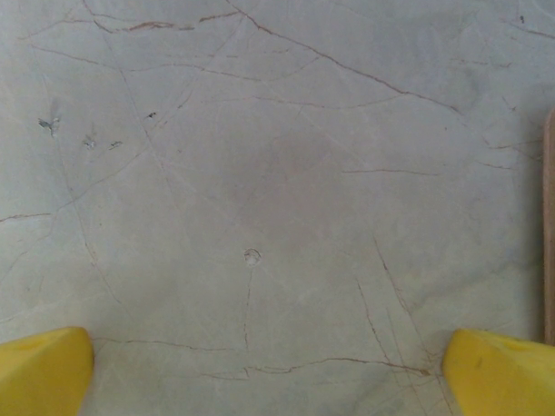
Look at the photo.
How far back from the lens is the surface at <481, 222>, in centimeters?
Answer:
9.1 centimetres.
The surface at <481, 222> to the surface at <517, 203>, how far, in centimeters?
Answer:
1.0 centimetres.
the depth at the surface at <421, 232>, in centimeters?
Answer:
9.1 centimetres.
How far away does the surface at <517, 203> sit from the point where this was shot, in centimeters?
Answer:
9.0 centimetres.
